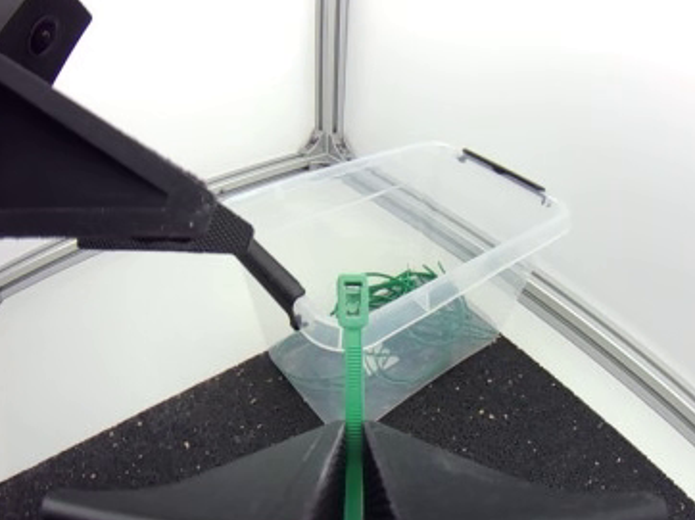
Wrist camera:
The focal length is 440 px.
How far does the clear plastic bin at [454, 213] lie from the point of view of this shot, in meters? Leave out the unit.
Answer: 0.491
